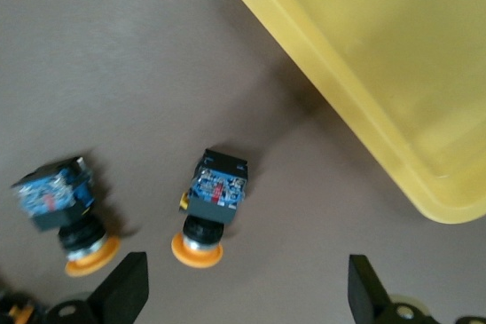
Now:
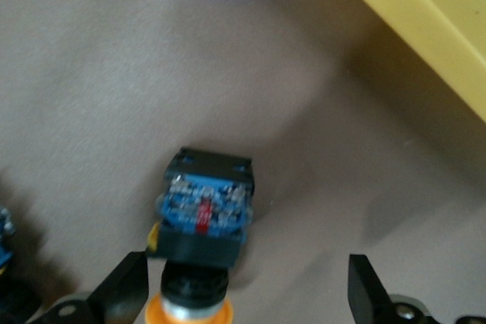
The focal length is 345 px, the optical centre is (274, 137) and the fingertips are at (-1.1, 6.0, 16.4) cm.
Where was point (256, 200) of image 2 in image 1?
[247, 187]
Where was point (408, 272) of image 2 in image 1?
[333, 242]
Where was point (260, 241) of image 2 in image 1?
[245, 210]
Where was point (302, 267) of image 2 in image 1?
[269, 229]
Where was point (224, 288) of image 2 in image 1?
[221, 235]
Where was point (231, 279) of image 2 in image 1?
[225, 229]
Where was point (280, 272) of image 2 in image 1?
[255, 230]
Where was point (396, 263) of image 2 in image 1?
[328, 235]
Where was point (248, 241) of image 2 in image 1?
[238, 209]
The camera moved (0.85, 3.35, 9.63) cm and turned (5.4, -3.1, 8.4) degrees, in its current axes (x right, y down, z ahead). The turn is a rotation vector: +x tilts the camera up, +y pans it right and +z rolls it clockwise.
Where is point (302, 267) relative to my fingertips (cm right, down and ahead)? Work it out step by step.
In image 1: (269, 229)
Lens distortion: small
Corrected for the turn = (269, 229) rotated by (-5.4, 3.1, -8.4) degrees = (304, 263)
Parallax in y = 263 − 267 = -4 px, too small to triangulate
Depth by eye ≈ 17.4 cm
Right of the camera = (x − centre x) × depth / focal length = (302 − 274) × 17.4 / 345 = 1.4 cm
Down from the camera = (y − centre y) × depth / focal length = (267 − 137) × 17.4 / 345 = 6.6 cm
Offset = (right, down, depth) − fingertips = (1.4, 6.6, 17.4) − (-1.1, 6.0, 16.4) = (2.5, 0.6, 1.0) cm
Between the fingers? maybe
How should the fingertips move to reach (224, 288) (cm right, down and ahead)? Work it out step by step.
In image 1: (221, 235)
Lens distortion: small
Corrected for the turn = (221, 235) rotated by (-5.4, 3.1, -8.4) degrees = (256, 276)
Parallax in x = 256 − 224 = 32 px
Pixels from centre = 256 − 274 = -18 px
Depth = (focal length × move right − pixels from centre × move ahead) / parallax = (345 × 0.85 − (-18) × 9.63) / 32 = (293.25 − (-173.34)) / 32 = 466.59 / 32 = 14.6 cm
Right of the camera = (x − centre x) × depth / focal length = (224 − 274) × 14.6 / 345 = -2.1 cm
Down from the camera = (y − centre y) × depth / focal length = (288 − 137) × 14.6 / 345 = 6.4 cm
Offset = (right, down, depth) − fingertips = (-2.1, 6.4, 14.6) − (-1.1, 6.0, 16.4) = (-1.0, 0.4, -1.8) cm
Between the fingers? yes
